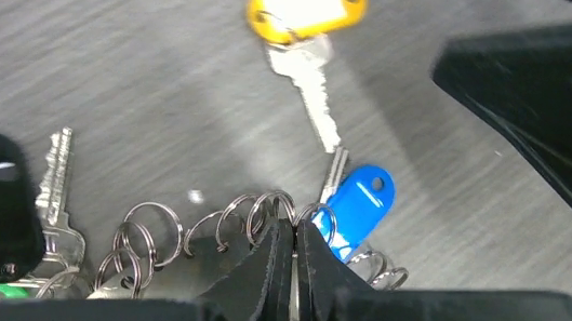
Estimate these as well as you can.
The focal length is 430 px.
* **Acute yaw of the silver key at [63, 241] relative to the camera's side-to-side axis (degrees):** 84
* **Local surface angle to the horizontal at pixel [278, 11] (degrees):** 2
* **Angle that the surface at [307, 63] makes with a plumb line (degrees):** 87
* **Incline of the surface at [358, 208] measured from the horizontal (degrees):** 3
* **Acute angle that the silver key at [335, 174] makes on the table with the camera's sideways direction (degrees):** 67
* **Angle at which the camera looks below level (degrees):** 76
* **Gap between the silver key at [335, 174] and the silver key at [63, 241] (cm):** 8.5
